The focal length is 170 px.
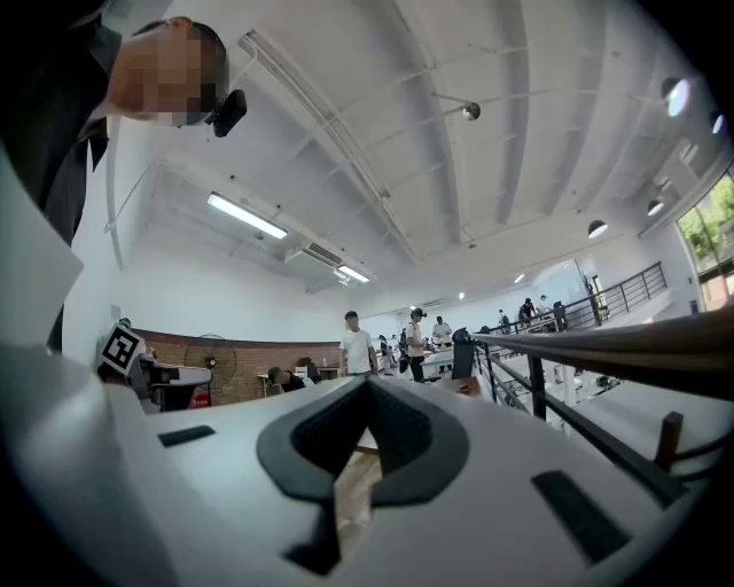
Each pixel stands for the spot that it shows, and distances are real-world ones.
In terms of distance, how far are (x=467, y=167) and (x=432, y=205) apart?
1007 mm

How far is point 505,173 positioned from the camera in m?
2.49

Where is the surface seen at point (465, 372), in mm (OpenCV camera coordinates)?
(985, 816, 1486)

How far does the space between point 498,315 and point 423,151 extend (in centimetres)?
547.6

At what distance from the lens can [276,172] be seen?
6.635 ft

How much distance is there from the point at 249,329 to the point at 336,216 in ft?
9.27

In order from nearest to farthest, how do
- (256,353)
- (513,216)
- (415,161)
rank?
(415,161)
(256,353)
(513,216)

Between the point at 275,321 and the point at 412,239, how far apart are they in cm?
381.6

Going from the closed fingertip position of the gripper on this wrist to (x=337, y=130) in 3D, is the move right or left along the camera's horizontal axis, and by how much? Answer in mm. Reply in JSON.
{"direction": "left", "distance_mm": 334}

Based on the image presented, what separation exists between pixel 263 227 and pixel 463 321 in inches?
250.16

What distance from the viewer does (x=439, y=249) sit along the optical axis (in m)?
4.80

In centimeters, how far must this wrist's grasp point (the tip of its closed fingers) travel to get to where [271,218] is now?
304.4

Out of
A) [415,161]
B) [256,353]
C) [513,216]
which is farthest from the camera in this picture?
[513,216]

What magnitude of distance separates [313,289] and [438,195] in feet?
12.44

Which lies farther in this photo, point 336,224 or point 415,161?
point 336,224

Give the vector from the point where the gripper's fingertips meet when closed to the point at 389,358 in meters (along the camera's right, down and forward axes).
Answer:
(0.876, 2.472, 5.999)

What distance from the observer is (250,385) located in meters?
2.74

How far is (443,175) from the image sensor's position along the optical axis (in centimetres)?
260.1

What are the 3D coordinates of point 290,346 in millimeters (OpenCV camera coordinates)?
(-1775, 1344, 3792)

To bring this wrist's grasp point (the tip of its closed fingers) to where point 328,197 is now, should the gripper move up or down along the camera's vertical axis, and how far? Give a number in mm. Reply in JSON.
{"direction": "up", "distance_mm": 1597}

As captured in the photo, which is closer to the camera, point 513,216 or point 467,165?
point 467,165

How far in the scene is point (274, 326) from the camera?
3561 millimetres

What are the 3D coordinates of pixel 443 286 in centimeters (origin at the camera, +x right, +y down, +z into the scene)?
(217.1, -11.3, 460.4)

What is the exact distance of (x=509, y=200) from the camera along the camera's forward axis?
2994 mm

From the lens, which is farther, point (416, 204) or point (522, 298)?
point (522, 298)

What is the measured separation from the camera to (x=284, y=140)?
64.91 inches

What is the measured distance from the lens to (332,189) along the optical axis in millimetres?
2521
